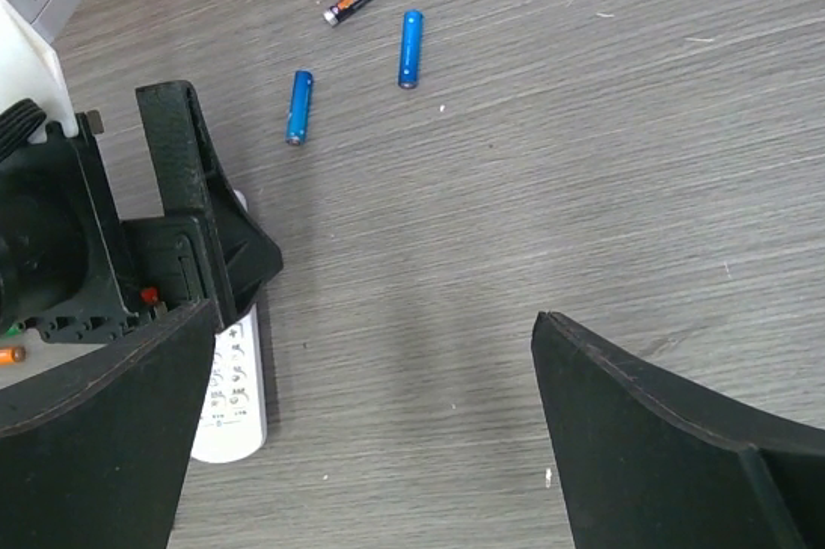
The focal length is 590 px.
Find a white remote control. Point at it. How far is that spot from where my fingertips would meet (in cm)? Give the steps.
Where the fingertips would meet: at (371, 324), depth: about 14.9 cm
White remote control: at (231, 433), depth: about 29.9 cm
Forward = object depth - fingertip depth = 29.9 - 14.9 = 15.0 cm
Right of the fingertips: about -7.4 cm
Down from the fingertips: about 7.4 cm
Distance = sqrt(forward^2 + right^2 + down^2) = sqrt(15.0^2 + (-7.4)^2 + 7.4^2) = 18.3 cm
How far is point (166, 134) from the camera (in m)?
0.225
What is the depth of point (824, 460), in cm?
5.4
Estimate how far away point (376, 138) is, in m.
0.327
